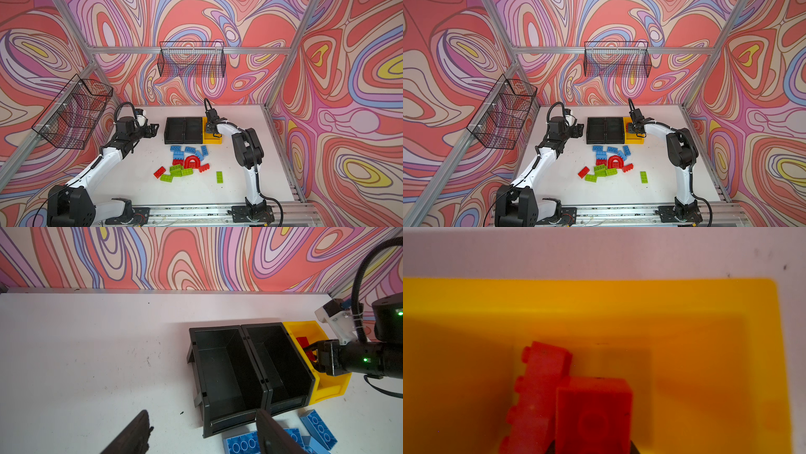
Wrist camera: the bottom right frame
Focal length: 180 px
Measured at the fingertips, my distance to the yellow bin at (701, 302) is 8.4cm.
